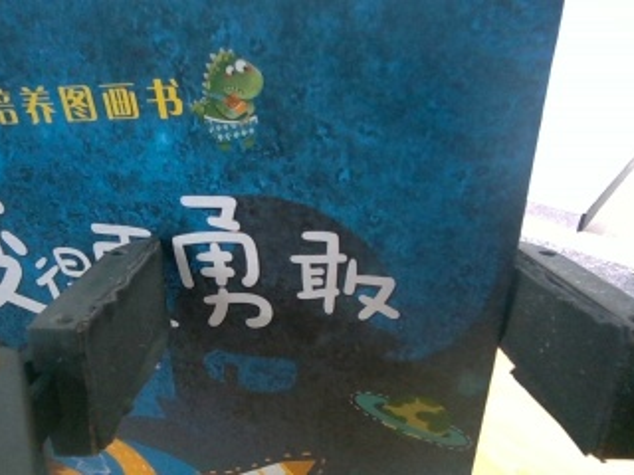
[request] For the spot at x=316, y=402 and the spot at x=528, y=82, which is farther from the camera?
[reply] the spot at x=316, y=402
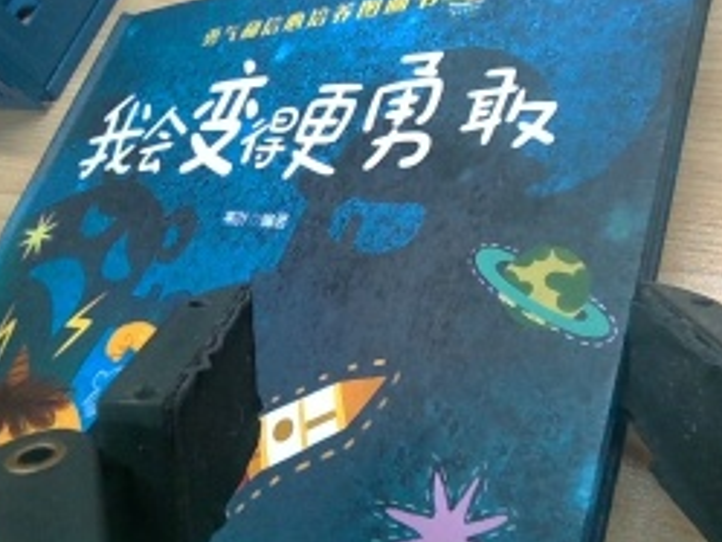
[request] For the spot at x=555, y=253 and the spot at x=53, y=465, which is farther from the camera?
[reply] the spot at x=555, y=253
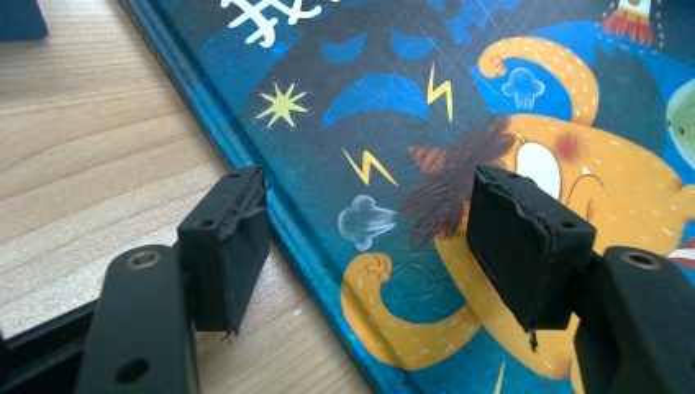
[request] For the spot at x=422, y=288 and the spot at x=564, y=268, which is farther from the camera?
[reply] the spot at x=422, y=288
